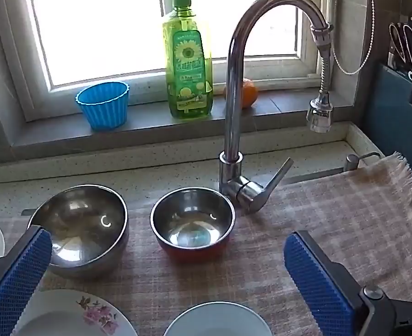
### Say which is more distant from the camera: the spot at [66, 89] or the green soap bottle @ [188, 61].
the spot at [66, 89]

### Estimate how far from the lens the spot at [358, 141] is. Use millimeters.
around 588 mm

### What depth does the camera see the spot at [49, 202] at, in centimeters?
around 36.2 cm

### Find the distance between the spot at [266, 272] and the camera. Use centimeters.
around 35.6 cm

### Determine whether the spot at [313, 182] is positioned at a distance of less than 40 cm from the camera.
no

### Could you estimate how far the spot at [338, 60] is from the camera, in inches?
around 24.1 in

